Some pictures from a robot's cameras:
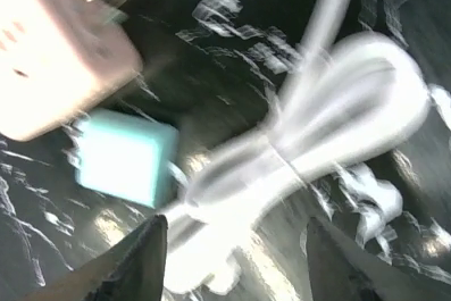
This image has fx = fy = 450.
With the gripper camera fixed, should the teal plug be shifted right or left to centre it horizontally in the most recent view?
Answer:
right
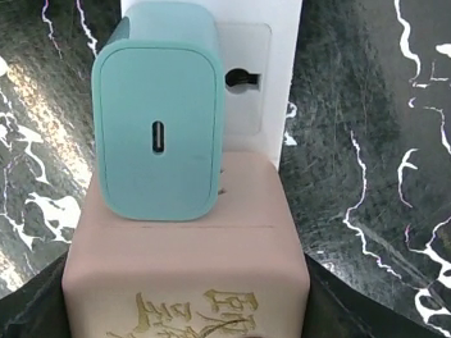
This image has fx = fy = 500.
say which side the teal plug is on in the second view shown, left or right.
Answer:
left
